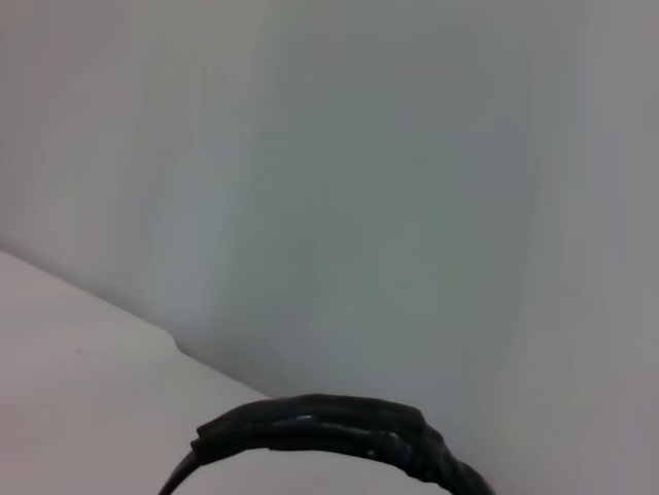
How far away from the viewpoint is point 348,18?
1.646ft

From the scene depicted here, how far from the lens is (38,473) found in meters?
0.384

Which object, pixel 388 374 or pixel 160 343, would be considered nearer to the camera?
pixel 388 374

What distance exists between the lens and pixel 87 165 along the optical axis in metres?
0.703

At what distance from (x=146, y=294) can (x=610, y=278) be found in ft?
1.503

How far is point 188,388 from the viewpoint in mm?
525

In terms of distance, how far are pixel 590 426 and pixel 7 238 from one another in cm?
71.4

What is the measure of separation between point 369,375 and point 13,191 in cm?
53.7

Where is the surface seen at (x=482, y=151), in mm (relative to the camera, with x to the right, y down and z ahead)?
(104, -70, 448)

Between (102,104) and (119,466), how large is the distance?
1.372ft

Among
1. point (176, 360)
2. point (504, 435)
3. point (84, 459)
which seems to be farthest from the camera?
point (176, 360)

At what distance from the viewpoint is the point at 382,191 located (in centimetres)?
49.6

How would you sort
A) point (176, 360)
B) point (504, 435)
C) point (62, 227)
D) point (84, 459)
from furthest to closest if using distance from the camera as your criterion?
point (62, 227), point (176, 360), point (504, 435), point (84, 459)

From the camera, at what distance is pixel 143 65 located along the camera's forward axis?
0.638 metres

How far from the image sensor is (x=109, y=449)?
0.422m

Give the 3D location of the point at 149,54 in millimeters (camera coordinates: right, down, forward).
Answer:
(-187, -196, 631)

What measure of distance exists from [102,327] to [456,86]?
40.7 centimetres

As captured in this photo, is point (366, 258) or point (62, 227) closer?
point (366, 258)

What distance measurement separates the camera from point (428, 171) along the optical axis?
473 millimetres

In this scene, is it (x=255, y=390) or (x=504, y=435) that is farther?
(x=255, y=390)

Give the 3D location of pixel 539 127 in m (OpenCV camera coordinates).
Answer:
(0.137, -0.082, 0.425)

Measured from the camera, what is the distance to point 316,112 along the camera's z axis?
52.5 centimetres

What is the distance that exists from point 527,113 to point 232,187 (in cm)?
27.9
